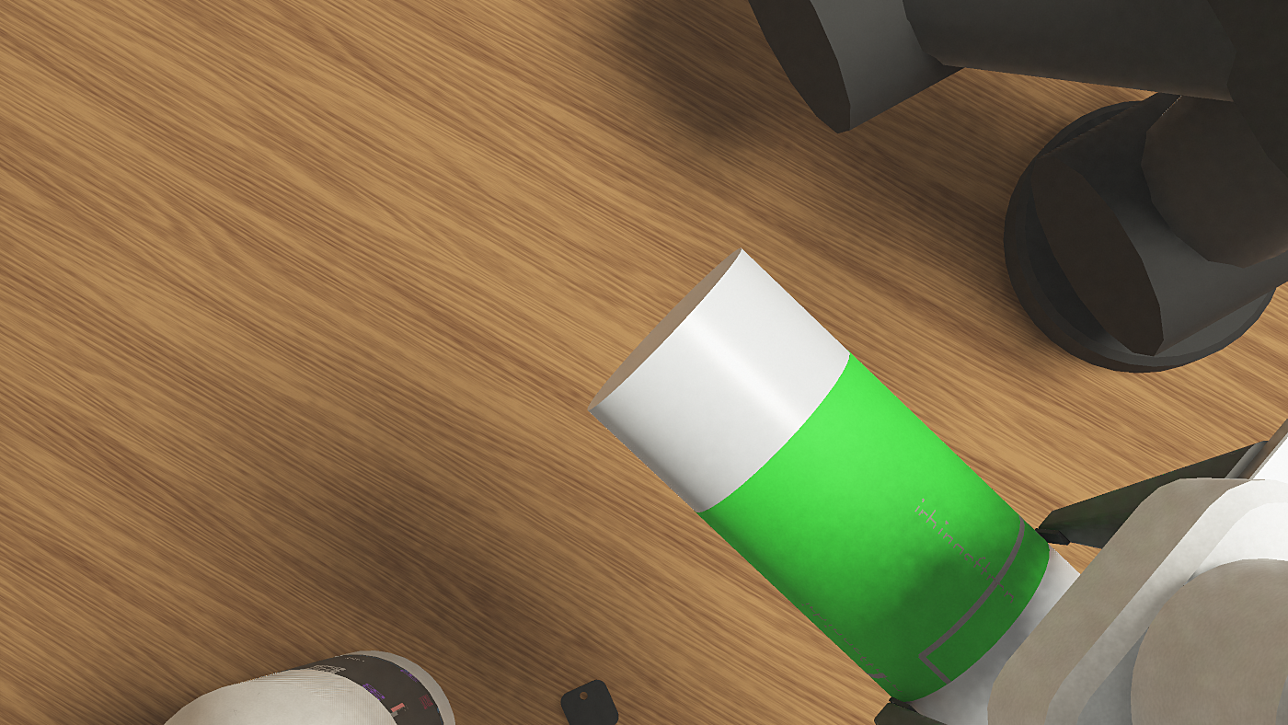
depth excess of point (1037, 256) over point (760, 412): 15 inches
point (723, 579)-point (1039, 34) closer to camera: point (1039, 34)
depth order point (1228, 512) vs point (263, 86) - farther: point (263, 86)
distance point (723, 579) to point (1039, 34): 13 inches
